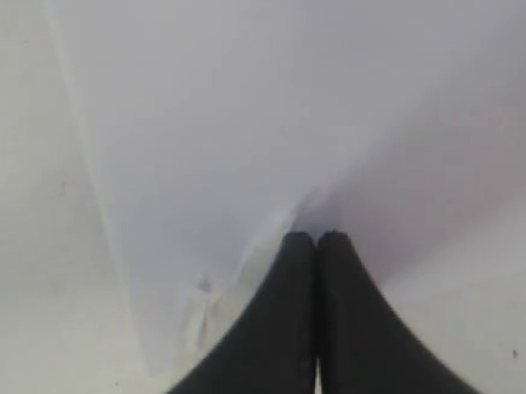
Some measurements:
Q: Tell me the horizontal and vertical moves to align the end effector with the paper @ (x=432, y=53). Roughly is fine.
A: right: 2 cm, then up: 4 cm
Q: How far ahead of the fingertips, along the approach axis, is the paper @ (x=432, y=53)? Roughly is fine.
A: 2 cm
